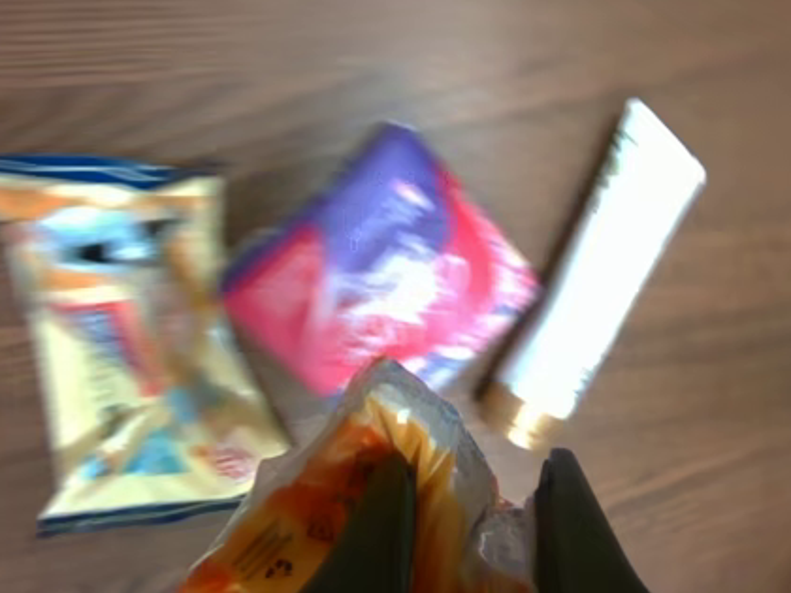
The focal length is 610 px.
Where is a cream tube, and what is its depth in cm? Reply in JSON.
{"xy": [652, 174], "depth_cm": 37.3}
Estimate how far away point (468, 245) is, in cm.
32.0
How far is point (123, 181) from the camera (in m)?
0.283
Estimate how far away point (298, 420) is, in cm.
37.2
